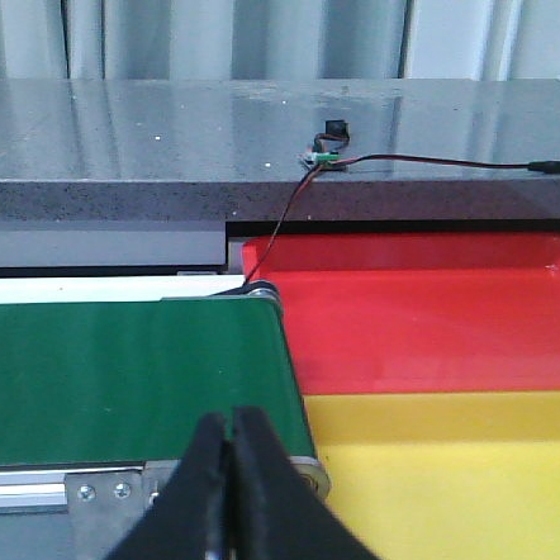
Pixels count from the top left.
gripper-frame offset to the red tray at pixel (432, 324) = right: 6.5 in; down: 5.4 in; forward: 14.8 in
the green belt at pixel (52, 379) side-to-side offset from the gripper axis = left: 3.7 in
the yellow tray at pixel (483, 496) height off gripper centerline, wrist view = down: 6.1 in
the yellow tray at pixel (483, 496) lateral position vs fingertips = right: 5.4 in
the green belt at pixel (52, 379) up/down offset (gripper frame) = down: 3.5 in
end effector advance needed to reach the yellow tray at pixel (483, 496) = 7.3 in
